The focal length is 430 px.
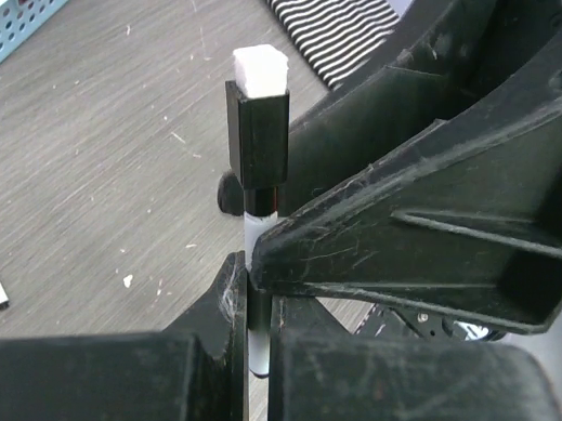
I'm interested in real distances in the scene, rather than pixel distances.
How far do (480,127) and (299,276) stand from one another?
5.2 cm

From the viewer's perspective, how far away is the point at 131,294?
1.180 ft

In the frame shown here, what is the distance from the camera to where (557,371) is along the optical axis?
0.508 metres

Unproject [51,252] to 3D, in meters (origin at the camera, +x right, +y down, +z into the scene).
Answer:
(-0.193, 0.035, 0.346)

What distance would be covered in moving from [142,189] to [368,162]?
0.999 feet

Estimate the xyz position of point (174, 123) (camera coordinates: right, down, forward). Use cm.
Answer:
(-10.9, -8.9, 43.2)

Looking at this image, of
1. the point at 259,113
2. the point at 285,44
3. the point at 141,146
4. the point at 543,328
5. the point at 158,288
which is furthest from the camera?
the point at 285,44

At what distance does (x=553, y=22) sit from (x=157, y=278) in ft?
1.095

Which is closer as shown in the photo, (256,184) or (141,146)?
(256,184)

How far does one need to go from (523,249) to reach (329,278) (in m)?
0.049

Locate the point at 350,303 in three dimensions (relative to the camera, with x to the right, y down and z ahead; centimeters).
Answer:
(7.1, 9.5, 43.8)

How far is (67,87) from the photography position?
0.401m

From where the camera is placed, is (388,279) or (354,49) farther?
(354,49)

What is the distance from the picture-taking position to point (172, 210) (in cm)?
39.9

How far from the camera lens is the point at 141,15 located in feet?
1.515

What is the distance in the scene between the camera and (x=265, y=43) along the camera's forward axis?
51.5 centimetres

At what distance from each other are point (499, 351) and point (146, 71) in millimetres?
462

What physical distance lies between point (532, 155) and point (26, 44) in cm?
45.3

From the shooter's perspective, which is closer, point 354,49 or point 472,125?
point 472,125

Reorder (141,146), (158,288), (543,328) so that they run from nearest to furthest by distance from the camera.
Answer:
(543,328) < (158,288) < (141,146)

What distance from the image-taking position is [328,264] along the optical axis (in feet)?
0.327

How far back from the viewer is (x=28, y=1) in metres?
0.365

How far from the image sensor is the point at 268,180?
0.324 ft
